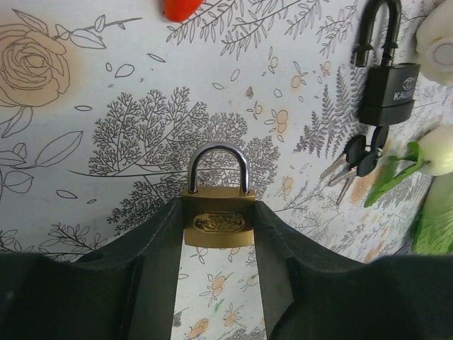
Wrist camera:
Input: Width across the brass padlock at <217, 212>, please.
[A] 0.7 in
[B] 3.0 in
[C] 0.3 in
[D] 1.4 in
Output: [D] 1.4 in
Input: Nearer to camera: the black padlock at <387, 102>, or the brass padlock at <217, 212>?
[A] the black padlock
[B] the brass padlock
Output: [B] the brass padlock
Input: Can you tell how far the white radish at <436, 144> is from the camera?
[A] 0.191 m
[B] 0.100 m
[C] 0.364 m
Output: [C] 0.364 m
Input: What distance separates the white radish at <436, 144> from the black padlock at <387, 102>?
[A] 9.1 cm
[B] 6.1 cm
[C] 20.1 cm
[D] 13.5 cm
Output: [C] 20.1 cm
